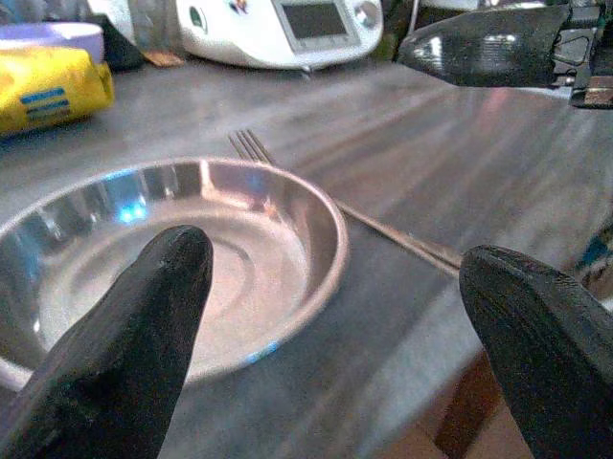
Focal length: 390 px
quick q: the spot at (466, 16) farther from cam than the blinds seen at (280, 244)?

The camera can't see the blinds from here.

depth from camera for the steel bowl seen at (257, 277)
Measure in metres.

0.198 meters.

